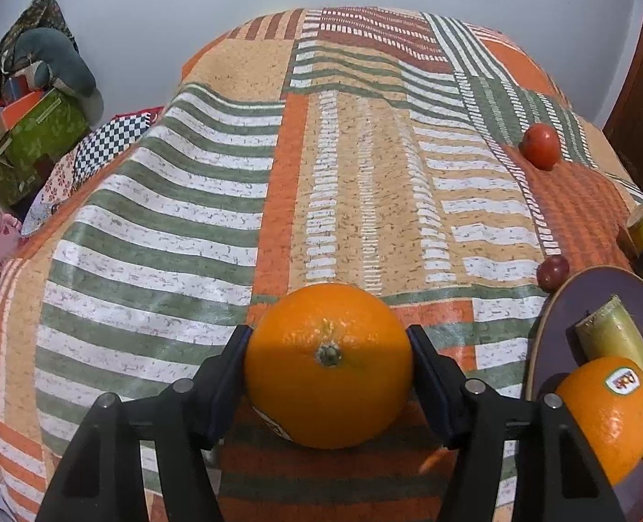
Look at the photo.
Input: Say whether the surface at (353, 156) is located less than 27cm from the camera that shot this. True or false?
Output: true
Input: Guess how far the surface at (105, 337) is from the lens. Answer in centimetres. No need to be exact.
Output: approx. 11cm
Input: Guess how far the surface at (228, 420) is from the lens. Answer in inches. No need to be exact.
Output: approx. 3in
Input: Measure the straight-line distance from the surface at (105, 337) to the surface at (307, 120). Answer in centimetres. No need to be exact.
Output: approx. 21cm
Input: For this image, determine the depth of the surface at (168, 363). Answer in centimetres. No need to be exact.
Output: approx. 12cm
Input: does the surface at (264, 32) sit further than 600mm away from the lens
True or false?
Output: false
